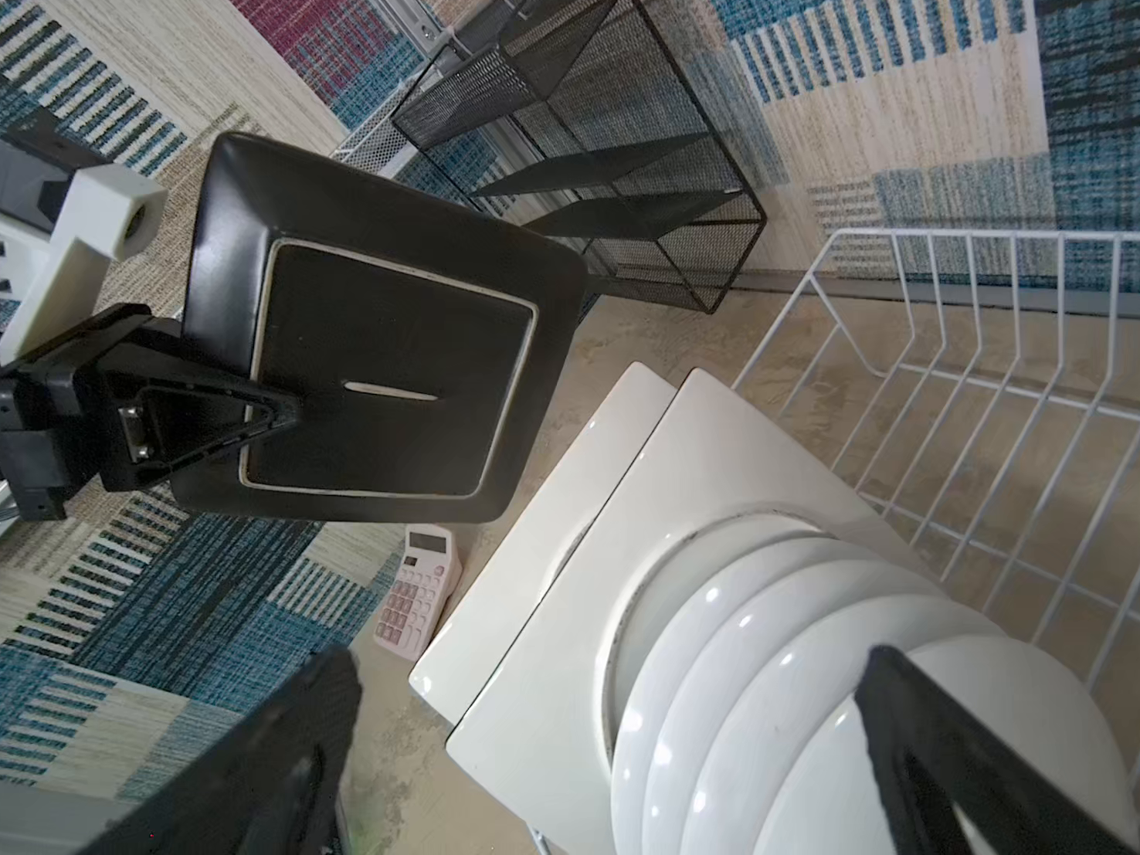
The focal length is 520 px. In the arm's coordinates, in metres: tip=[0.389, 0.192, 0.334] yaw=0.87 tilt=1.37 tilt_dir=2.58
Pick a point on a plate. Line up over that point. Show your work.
Plate: at (827, 586)
Spot straight below the gripper: (859, 835)
Offset right in the picture ≈ 0.013 m (as if seen from straight overhead; perspective puts the point's pixel left of the landing spot)
Offset up in the picture ≈ 0.083 m
Picture right, in the arm's axes = (cos(yaw), sin(yaw)) = (cos(0.87), sin(0.87)) = (0.645, 0.764)
Picture up, in the arm's axes = (-sin(yaw), cos(yaw)) = (-0.764, 0.645)
Move = offset right × picture right + offset up × picture up = 0.013 × (0.645, 0.764) + 0.083 × (-0.764, 0.645) = (-0.055, 0.063) m
Goal = tip + move = (0.389, 0.192) + (-0.055, 0.063) = (0.334, 0.255) m
Length of the move = √((-0.055)² + 0.063²) = 0.084 m
Lined up before the move (within 0.02 m)? 0.084 ≥ 0.02, so no
